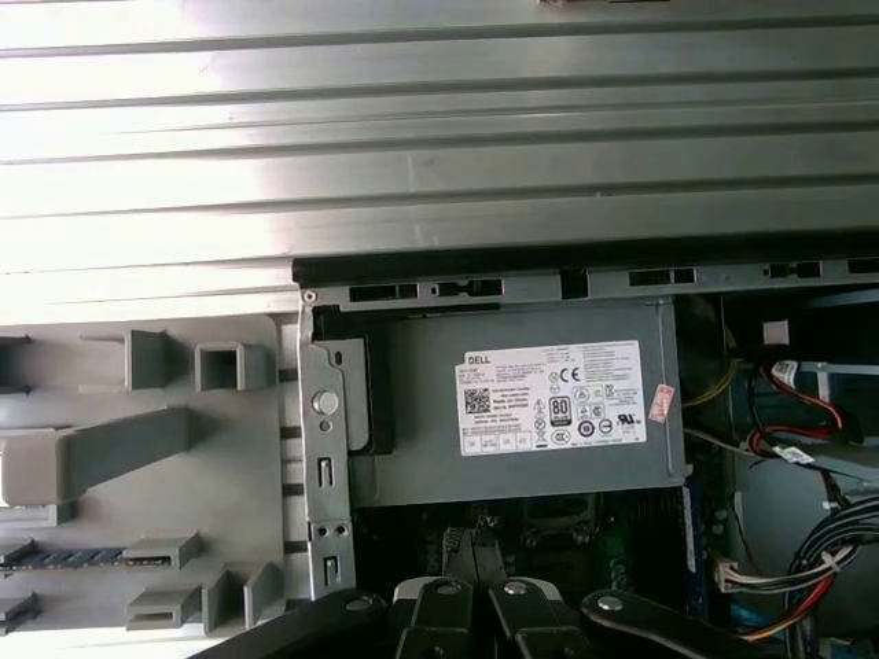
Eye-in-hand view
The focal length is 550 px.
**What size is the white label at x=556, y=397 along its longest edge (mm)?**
About 77 mm.

